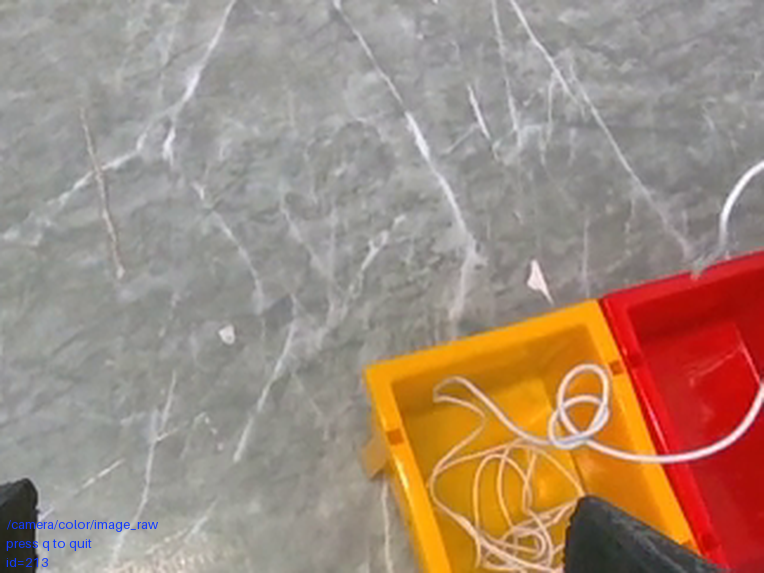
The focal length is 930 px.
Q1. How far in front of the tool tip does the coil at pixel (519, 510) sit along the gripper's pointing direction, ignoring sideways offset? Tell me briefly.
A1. 18.6 cm or so.

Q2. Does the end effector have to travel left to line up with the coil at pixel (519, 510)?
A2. no

